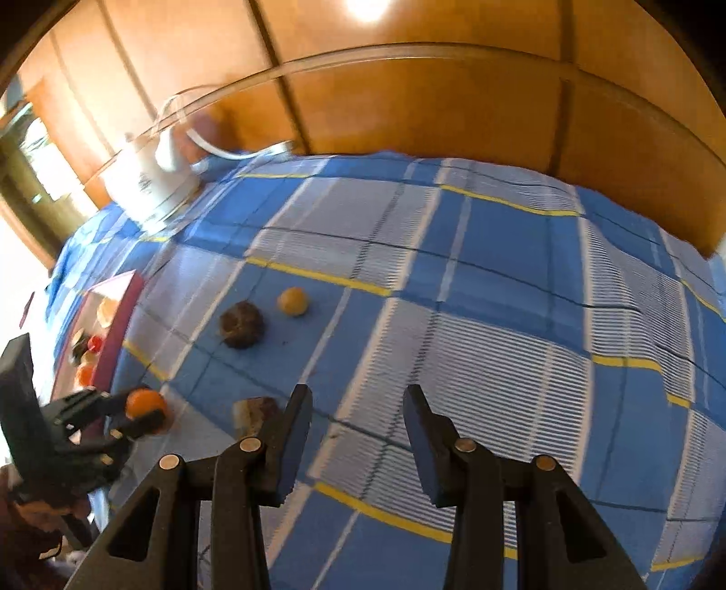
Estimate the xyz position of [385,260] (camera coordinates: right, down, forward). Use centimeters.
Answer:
(2.6, -5.1, 24.6)

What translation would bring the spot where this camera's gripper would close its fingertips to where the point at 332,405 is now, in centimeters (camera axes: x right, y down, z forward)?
(-1.9, 2.6, 6.3)

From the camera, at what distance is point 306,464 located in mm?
172

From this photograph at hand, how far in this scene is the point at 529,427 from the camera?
0.501ft

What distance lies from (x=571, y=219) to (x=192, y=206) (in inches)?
21.89

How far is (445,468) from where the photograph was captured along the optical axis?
6.7 cm

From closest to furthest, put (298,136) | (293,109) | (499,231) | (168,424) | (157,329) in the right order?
(168,424) → (499,231) → (157,329) → (293,109) → (298,136)

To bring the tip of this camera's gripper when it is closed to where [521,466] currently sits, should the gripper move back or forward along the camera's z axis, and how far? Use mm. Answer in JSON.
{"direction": "back", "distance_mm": 64}

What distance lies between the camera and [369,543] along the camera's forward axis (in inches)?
5.28

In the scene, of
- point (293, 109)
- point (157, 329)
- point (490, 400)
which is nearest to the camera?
point (490, 400)

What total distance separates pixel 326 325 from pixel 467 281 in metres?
0.12

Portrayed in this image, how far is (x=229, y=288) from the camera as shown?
0.27 metres

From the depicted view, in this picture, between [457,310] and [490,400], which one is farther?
[457,310]

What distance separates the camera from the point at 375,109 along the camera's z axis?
0.31 metres

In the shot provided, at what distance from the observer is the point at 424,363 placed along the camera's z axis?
194 millimetres

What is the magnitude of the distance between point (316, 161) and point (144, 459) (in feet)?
1.44

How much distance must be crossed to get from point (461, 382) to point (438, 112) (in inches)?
12.93

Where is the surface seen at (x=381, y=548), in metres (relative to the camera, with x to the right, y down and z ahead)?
(0.015, 0.146, 0.131)

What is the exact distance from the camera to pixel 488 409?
16.7 cm

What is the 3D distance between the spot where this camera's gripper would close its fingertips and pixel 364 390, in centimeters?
6.6

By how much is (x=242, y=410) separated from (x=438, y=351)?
14.2 cm

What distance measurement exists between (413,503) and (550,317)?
0.17 metres

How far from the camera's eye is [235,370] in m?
0.22

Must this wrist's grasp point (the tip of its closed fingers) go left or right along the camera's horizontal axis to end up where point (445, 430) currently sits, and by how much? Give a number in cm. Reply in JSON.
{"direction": "right", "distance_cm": 2.7}

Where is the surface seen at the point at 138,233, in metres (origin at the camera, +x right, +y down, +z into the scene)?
(-0.456, -0.174, 0.428)

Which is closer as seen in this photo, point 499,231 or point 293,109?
point 499,231
